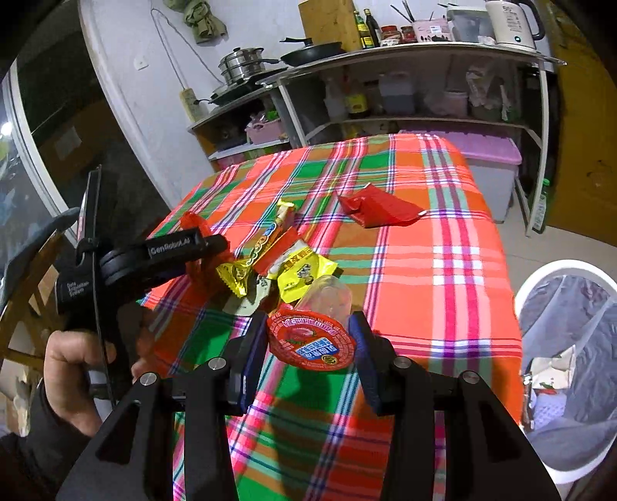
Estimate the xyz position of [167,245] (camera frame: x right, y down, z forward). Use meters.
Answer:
(-0.095, -0.009, 0.142)

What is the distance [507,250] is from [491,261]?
0.81 m

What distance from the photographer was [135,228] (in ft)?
7.28

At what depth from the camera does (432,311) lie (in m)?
0.14

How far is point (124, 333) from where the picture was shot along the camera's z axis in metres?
0.12

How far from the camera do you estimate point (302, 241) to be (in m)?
0.21

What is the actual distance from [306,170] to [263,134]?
0.78 meters

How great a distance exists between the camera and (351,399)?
0.402ft

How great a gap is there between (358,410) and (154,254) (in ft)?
0.52

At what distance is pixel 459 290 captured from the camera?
0.14m

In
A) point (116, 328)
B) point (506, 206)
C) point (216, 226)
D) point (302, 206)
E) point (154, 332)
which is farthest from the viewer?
point (506, 206)

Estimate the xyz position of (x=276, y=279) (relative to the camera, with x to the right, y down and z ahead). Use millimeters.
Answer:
(-26, 18, 200)

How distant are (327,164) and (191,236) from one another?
276mm

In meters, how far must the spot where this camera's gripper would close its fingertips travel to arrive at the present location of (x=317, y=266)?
0.07

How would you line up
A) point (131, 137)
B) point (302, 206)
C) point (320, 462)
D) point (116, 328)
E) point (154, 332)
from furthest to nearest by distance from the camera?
point (131, 137) → point (302, 206) → point (154, 332) → point (116, 328) → point (320, 462)

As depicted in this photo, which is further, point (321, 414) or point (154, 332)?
point (154, 332)

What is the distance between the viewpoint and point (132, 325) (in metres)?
0.13

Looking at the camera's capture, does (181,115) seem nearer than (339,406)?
No

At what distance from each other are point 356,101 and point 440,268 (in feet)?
3.61

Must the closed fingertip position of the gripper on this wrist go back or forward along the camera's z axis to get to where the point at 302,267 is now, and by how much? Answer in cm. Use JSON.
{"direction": "forward", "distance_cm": 6.2}

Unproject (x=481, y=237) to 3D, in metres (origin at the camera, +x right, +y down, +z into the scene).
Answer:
(0.154, -0.019, 0.167)

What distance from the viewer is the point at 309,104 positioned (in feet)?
3.16

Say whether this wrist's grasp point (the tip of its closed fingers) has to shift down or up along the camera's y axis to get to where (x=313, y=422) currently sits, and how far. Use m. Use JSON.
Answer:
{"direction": "down", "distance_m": 0.062}

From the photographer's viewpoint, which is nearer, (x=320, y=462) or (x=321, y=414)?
(x=320, y=462)

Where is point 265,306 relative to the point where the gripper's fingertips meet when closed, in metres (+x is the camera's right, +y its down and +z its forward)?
(-0.036, 0.004, 0.068)

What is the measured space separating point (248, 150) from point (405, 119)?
0.80 meters

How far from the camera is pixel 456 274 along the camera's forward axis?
15.4 centimetres
